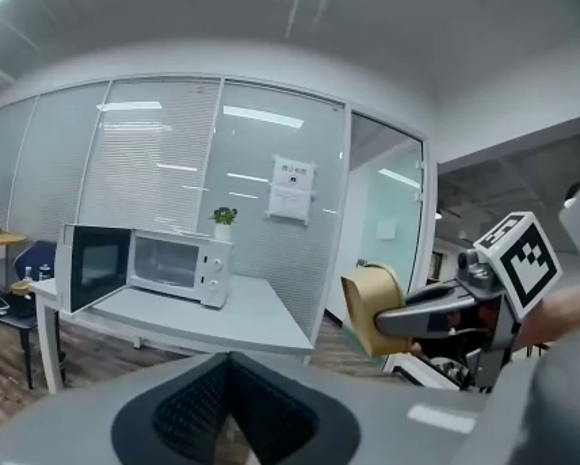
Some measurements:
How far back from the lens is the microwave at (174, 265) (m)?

0.716 m

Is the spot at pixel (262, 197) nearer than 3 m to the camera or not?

yep

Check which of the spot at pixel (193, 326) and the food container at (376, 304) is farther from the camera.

the spot at pixel (193, 326)

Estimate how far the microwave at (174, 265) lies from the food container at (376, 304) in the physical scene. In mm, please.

742 mm

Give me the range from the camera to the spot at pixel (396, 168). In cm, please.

202.4 cm

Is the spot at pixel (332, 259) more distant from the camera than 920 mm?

yep

